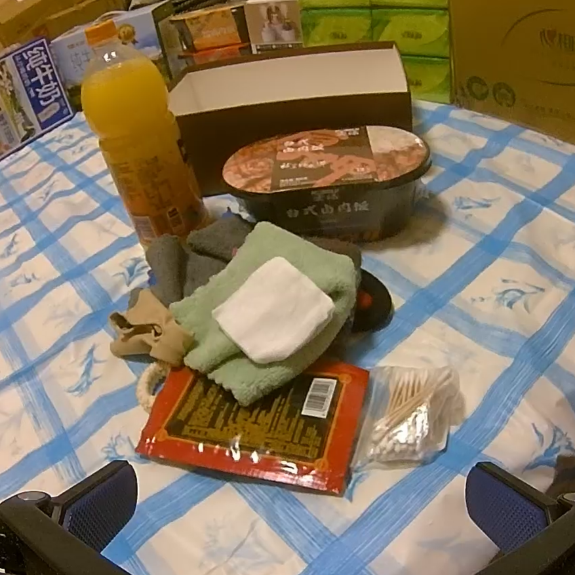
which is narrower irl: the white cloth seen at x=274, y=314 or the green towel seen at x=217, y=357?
the white cloth

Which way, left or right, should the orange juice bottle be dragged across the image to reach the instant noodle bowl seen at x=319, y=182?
right

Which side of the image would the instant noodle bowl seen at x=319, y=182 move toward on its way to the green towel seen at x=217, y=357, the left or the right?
left

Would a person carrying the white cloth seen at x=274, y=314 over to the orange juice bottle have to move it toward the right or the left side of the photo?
left

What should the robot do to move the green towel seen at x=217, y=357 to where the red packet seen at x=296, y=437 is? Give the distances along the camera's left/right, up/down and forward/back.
6.2 centimetres right / 5.5 centimetres down / 4.1 centimetres back

